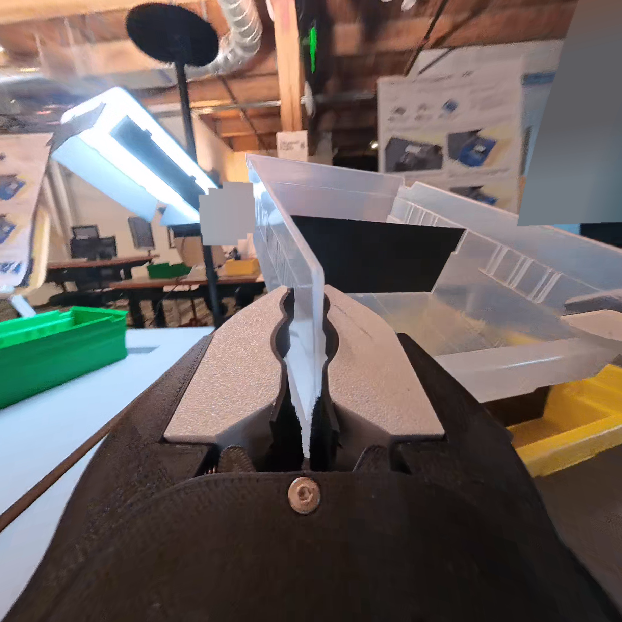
point column 117, row 237 camera depth: 462 cm.
farther item, point column 485, row 240 vs point column 83, row 379: Point column 83, row 379.
point column 360, row 261 distance from viewpoint: 25 cm.
lens-to-point column 281, row 4 distance: 226 cm.
lens-to-point column 172, row 255 distance: 378 cm.
point column 425, row 15 range from camera: 323 cm.
